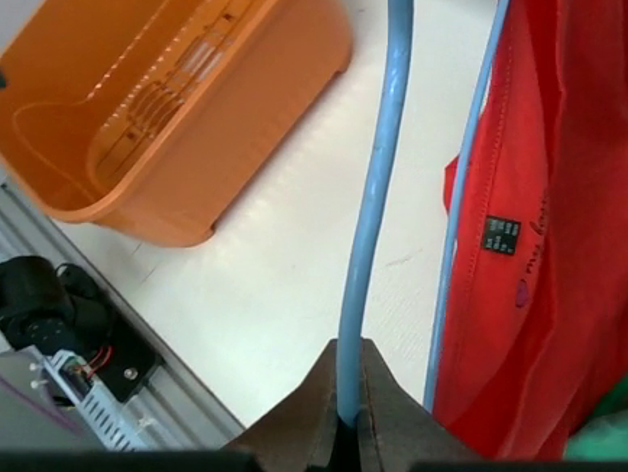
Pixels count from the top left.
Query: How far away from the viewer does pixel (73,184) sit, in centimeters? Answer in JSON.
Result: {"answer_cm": 68.4}
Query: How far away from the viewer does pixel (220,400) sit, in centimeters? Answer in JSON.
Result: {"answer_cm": 59.4}
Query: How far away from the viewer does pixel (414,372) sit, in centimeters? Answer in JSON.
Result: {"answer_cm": 52.1}
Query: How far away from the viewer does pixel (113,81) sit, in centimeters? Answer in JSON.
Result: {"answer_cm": 74.9}
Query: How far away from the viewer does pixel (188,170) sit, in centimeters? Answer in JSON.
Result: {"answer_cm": 56.3}
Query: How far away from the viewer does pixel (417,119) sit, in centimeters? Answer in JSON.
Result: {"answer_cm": 61.1}
